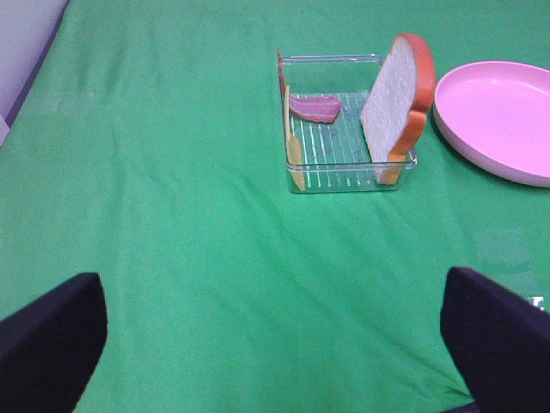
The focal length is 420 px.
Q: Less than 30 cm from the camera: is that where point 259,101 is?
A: No.
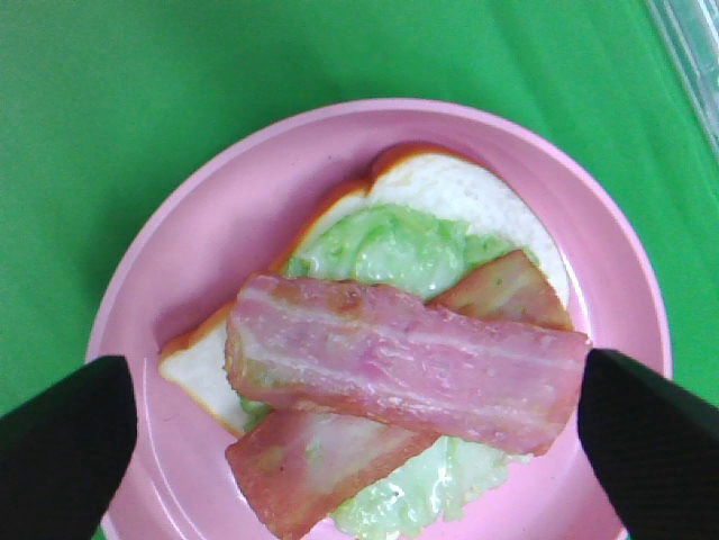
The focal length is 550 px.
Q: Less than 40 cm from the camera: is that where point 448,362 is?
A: Yes.
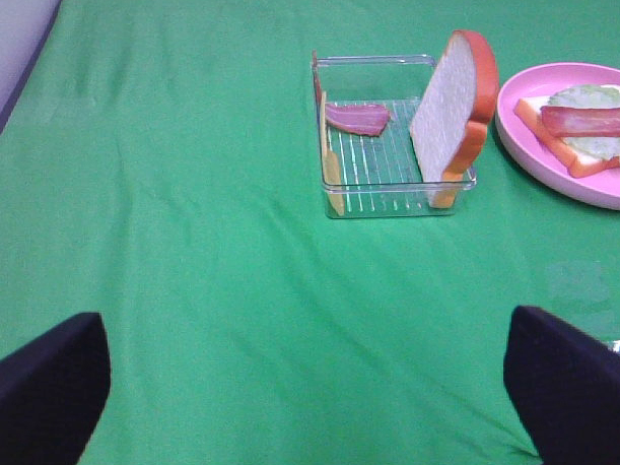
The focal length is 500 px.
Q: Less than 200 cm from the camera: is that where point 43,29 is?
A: Yes.
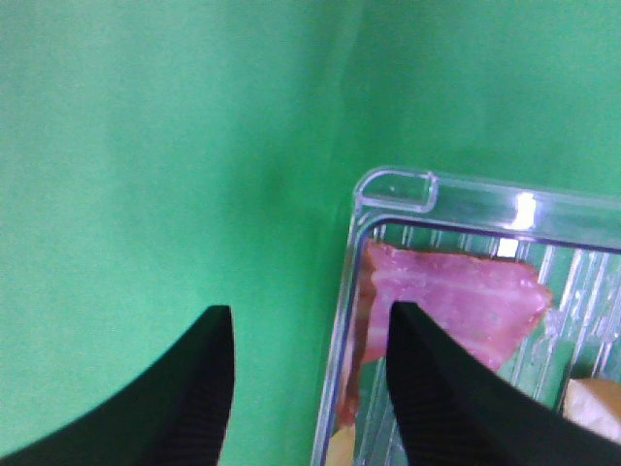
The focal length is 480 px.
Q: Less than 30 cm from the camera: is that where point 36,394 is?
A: Yes.
